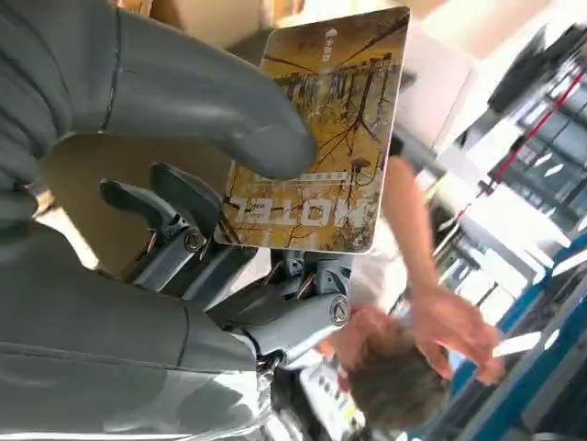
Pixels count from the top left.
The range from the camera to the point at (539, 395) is 3.23 m.
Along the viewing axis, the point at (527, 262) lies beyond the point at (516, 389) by 1.38 m.
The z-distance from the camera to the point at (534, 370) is 3.38 m.
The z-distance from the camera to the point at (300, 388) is 1.90 m.
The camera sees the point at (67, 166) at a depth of 0.41 m.
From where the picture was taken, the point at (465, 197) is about 3.16 m away.
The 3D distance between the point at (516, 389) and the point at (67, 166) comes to 3.98 m.
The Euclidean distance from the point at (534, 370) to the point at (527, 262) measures 1.76 m.
